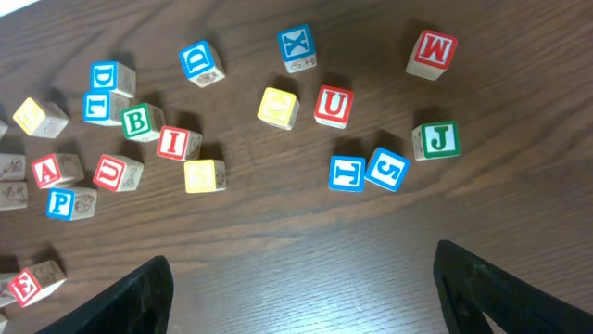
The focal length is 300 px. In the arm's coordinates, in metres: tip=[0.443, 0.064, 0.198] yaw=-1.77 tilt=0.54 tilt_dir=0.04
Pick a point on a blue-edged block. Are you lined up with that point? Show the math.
Blue-edged block: pixel (346, 166)
Going straight down, the gripper lands at: (323, 220)
Error right in the image ≈ 0.022 m
Error up in the image ≈ 0.050 m
Image right, in the arm's axes = (cos(yaw), sin(yaw)) = (cos(-1.77), sin(-1.77)) = (-0.198, -0.980)
Image up, in the arm's axes = (-sin(yaw), cos(yaw)) = (0.980, -0.198)
Move = error right × image right + error up × image up = 0.022 × (-0.198, -0.980) + 0.050 × (0.980, -0.198) = (0.045, -0.031) m
Target = tip + move = (0.443, 0.064) + (0.045, -0.031) = (0.488, 0.033) m
Length of the move = √(0.045² + (-0.031)²) = 0.055 m
Lined up (within 0.02 m)? 0.055 ≥ 0.02, so no
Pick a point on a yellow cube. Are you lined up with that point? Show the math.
Yellow cube: pixel (279, 107)
Going straight down, the gripper lands at: (323, 220)
Error right in the image ≈ -0.038 m
Error up in the image ≈ 0.104 m
Image right, in the arm's axes = (cos(yaw), sin(yaw)) = (cos(-1.77), sin(-1.77)) = (-0.198, -0.980)
Image up, in the arm's axes = (-sin(yaw), cos(yaw)) = (0.980, -0.198)
Move = error right × image right + error up × image up = -0.038 × (-0.198, -0.980) + 0.104 × (0.980, -0.198) = (0.109, 0.017) m
Target = tip + move = (0.443, 0.064) + (0.109, 0.017) = (0.552, 0.081) m
Length of the move = √(0.109² + 0.017²) = 0.110 m
Lined up (within 0.02 m)? 0.110 ≥ 0.02, so no
